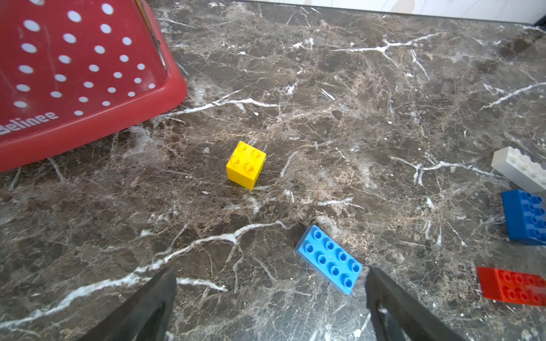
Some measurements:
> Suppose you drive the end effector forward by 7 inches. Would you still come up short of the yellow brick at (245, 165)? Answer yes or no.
no
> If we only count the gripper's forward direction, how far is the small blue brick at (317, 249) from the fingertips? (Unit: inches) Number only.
3.1
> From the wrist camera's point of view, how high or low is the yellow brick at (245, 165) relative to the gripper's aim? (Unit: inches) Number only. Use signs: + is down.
-0.2
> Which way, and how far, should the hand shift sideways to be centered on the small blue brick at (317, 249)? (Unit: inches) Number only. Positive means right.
1.9
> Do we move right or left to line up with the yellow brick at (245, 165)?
left
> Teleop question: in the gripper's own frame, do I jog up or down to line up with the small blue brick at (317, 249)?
down
